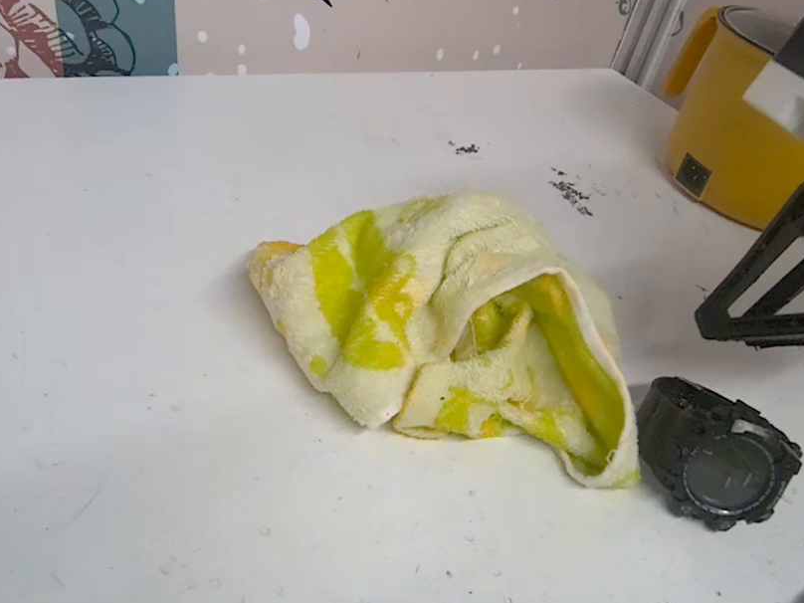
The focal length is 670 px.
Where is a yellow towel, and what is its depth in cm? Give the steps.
Position in the image: (436, 319)
Opposite edges: (425, 436), (491, 195)
Size in the image = √((491 - 425)² + (436 - 195)²) = 250 px
True size ≈ 12.2 cm
Depth = focal length · true size / size in the image = 670 · 12.2 / 250 = 32.7 cm
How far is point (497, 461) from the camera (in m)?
0.317
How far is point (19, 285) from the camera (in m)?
0.329
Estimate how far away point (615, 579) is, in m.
0.283
